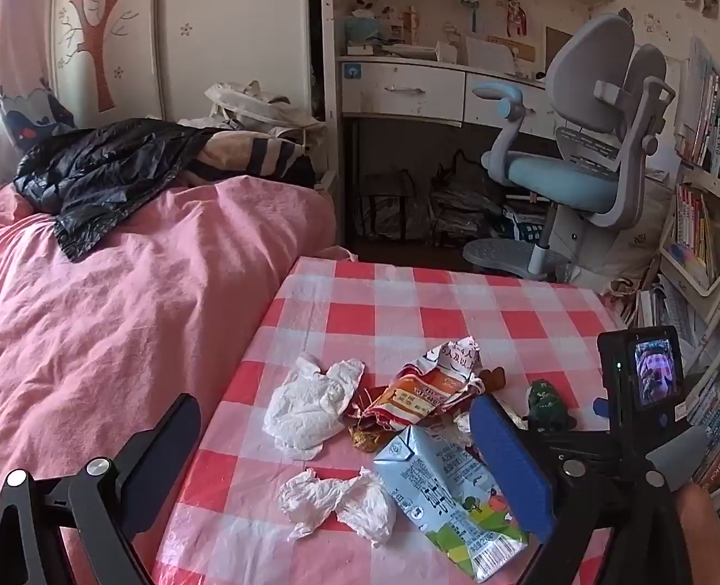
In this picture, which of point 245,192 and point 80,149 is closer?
point 245,192

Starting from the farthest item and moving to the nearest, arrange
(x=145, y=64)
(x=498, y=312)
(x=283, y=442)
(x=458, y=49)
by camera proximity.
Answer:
(x=458, y=49), (x=145, y=64), (x=498, y=312), (x=283, y=442)

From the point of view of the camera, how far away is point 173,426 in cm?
8.4

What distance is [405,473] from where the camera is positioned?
7.99 inches

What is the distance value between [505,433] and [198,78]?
1276 millimetres

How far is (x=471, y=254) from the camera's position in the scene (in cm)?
103.9

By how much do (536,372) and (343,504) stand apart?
0.249 m

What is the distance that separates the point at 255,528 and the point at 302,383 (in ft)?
0.459

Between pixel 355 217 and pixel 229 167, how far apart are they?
0.832 m

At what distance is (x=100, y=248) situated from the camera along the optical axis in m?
0.410

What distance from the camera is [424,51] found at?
2.931ft

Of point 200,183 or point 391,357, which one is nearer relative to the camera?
point 391,357

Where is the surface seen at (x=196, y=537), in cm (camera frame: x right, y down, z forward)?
(-11.4, 17.7, 17.2)

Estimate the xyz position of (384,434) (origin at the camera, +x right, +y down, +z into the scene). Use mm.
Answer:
(21, 116, 258)

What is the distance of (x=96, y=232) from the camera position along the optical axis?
40.9 centimetres

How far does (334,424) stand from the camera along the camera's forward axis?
268 millimetres

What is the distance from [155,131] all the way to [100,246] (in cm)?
40.7

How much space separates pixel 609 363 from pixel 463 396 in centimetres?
12.3

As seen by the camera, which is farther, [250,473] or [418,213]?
[418,213]

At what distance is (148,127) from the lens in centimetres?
66.5

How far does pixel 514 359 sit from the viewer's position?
34.6cm

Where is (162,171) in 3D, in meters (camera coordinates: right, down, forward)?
(-0.376, -0.238, 0.537)

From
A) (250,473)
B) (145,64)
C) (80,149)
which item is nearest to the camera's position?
(250,473)
